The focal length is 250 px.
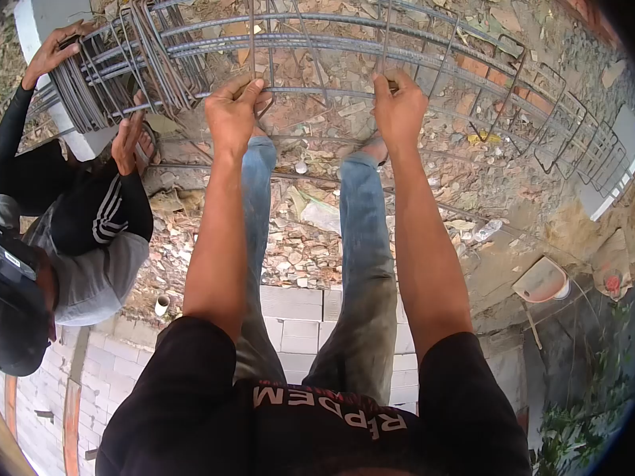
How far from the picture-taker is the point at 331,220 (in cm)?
98.2

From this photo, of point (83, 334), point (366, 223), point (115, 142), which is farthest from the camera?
point (83, 334)

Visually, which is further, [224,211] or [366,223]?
[366,223]

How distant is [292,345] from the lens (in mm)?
1218

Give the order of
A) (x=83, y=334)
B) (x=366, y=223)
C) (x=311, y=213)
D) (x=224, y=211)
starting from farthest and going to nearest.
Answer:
(x=83, y=334) > (x=311, y=213) > (x=366, y=223) > (x=224, y=211)

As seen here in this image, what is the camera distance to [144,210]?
565 mm

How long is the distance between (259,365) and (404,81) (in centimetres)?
52.3

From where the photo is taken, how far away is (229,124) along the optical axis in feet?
0.942

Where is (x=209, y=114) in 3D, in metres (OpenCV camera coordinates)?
(-0.148, -0.174, 0.287)

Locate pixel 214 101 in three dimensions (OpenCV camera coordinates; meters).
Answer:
(-0.140, -0.191, 0.281)

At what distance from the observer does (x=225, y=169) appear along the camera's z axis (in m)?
0.297

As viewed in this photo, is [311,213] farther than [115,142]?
Yes

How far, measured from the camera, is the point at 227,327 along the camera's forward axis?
0.976 ft

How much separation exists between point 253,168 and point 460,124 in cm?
64.3

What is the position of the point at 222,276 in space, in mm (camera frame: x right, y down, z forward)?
(-120, 49, 293)

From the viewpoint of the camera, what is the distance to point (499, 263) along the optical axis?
1183 millimetres

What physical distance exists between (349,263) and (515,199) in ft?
2.957

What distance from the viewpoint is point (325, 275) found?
1335mm

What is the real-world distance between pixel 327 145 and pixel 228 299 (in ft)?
1.899

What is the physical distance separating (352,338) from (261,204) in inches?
13.88

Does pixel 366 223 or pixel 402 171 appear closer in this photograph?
pixel 402 171

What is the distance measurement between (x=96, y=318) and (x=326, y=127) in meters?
0.790

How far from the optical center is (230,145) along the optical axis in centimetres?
29.4
